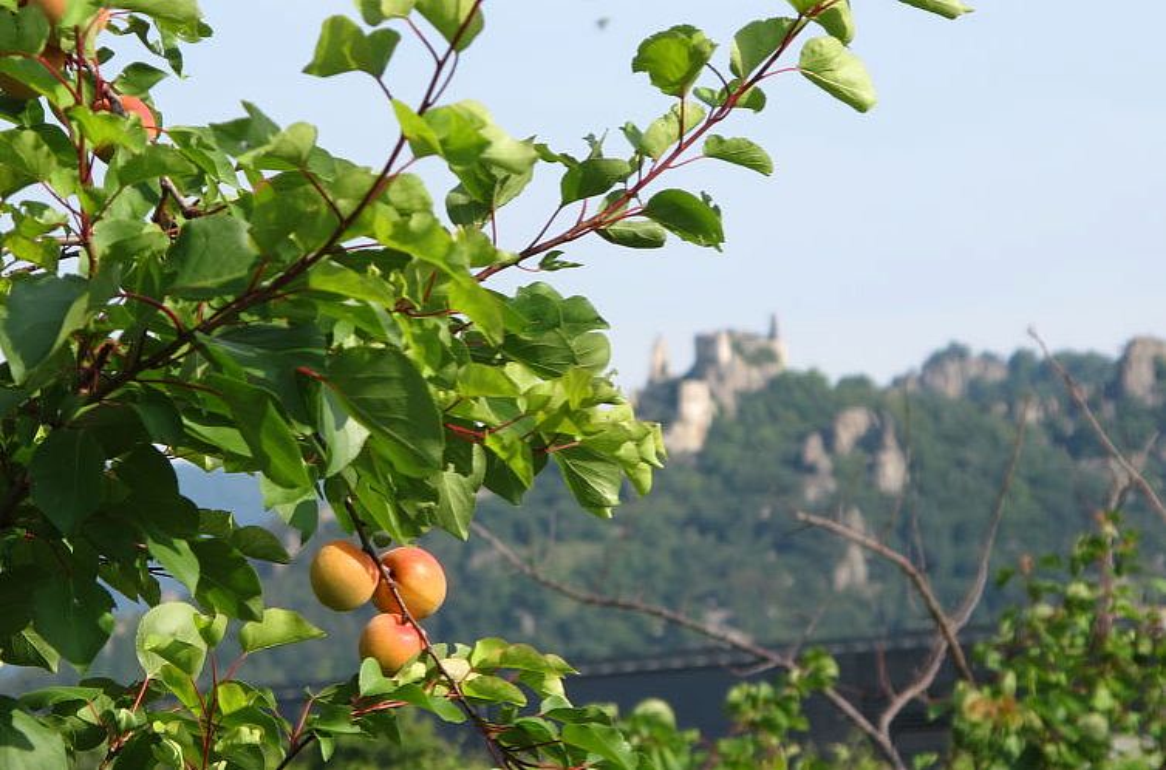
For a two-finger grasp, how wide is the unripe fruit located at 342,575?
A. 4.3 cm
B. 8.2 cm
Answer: A.
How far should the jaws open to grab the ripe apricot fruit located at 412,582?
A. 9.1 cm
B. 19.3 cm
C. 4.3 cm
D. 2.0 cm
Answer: C.
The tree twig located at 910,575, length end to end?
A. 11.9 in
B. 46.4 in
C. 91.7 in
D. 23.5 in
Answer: A.
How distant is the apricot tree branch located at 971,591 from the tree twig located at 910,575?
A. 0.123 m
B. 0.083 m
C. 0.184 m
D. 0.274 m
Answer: D.
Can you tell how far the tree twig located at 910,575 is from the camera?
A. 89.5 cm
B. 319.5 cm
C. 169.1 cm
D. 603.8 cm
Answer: B.
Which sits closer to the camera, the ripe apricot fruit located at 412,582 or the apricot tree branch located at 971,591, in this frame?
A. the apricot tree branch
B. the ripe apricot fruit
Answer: B.
